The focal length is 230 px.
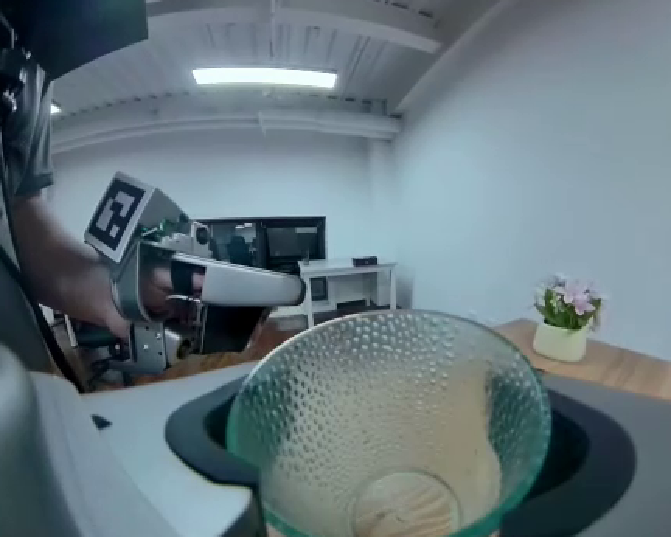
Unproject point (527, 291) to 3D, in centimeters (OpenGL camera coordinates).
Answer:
(110.4, -15.2, -109.3)

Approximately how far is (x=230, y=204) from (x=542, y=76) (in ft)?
11.53

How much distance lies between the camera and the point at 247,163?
3088mm

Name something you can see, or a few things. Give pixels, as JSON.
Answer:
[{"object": "clear dimpled glass cup", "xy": [387, 449]}]

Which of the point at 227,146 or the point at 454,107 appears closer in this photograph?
the point at 454,107

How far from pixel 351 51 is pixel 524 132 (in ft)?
6.22

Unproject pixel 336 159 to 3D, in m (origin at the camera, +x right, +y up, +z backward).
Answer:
(-0.028, 1.564, -3.207)

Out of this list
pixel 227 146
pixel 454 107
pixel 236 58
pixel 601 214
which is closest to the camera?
pixel 601 214

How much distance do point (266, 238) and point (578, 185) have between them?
11.948 ft

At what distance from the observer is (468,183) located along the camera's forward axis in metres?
1.48

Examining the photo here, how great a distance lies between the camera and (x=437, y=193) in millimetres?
1894

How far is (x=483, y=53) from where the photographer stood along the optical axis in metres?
1.02

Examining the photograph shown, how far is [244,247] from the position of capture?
349.4 cm

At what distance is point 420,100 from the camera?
6.278 feet

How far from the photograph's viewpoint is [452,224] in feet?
5.68

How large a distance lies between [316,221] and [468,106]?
254.9 cm

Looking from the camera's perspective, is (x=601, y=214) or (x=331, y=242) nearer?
(x=601, y=214)

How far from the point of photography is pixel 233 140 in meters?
3.00
